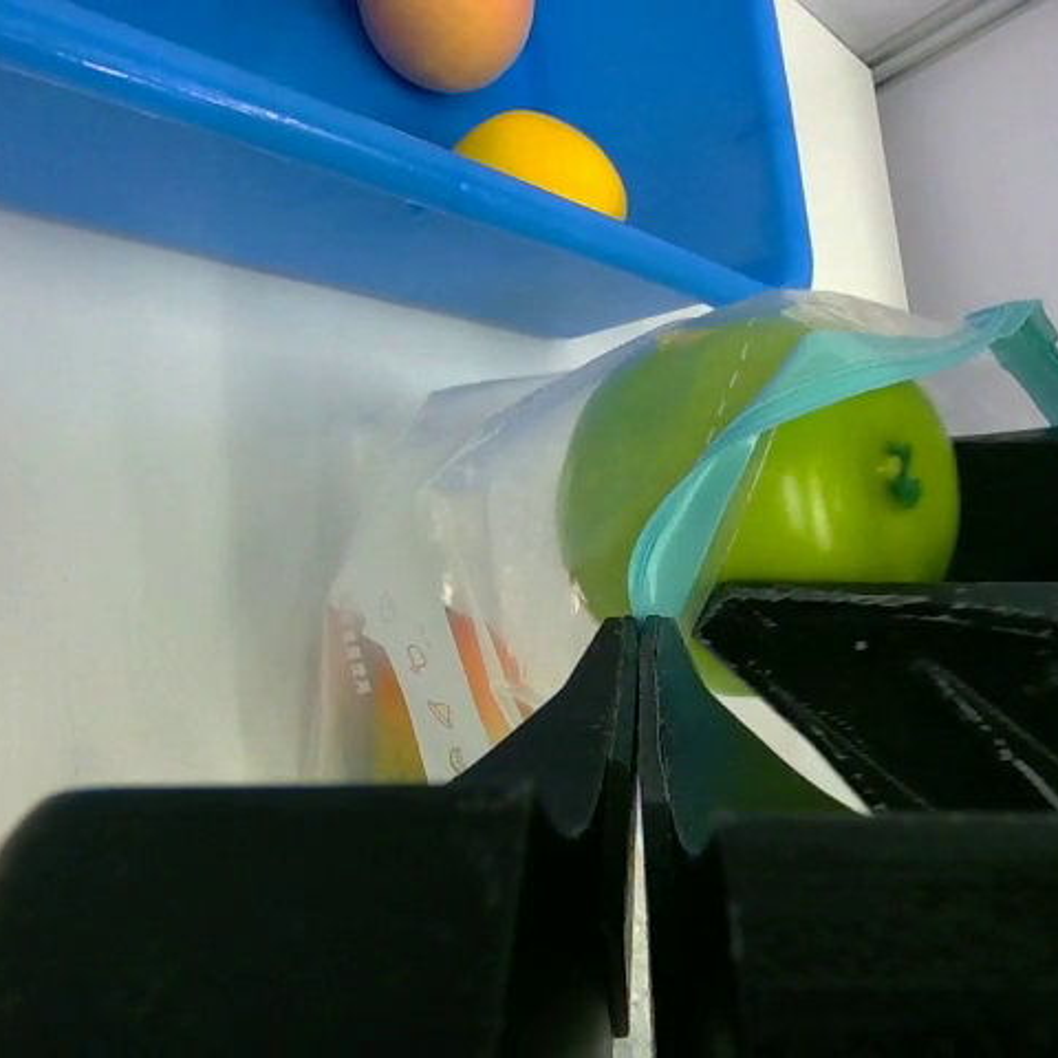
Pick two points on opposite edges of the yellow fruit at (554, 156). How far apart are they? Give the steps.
True span ≈ 6.3 cm
Edge pixels: (480, 125), (622, 184)
Span in pixels = √((622 - 480)² + (184 - 125)²) = 154 px
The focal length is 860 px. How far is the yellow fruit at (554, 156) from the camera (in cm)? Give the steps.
Depth = focal length × true span / span in pixels = 860 × 6.3 / 154 = 35.2 cm
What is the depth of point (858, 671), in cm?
14.0
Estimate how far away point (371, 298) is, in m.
0.360
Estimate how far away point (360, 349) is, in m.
0.352
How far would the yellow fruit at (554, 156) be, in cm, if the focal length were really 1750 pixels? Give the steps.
Depth = focal length × true span / span in pixels = 1750 × 6.3 / 154 = 71.6 cm
